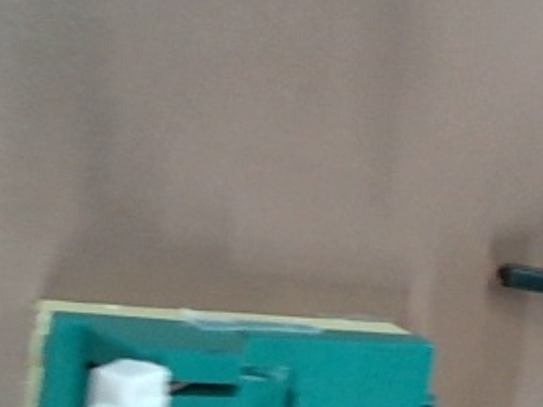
Q: Camera distance of the point at (311,404)?
A: 0.227 m.
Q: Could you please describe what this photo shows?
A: A blurry view shows a teal, box-like object with a pale yellow edge at the bottom, with a white blocky piece in it. A dark, narrow object pokes in from the right edge. Most of the rest is a plain, brownish-grey surface.
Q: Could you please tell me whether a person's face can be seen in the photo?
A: No, there is no face to be seen in the photo.
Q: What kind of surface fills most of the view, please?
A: A plain, brownish-grey surface
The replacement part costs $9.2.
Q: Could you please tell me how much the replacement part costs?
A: The replacement part costs $9.2.
Q: Guess how far the spot at (12,44) is from the lens.
A: 0.219 m.
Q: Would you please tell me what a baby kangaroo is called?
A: A joey
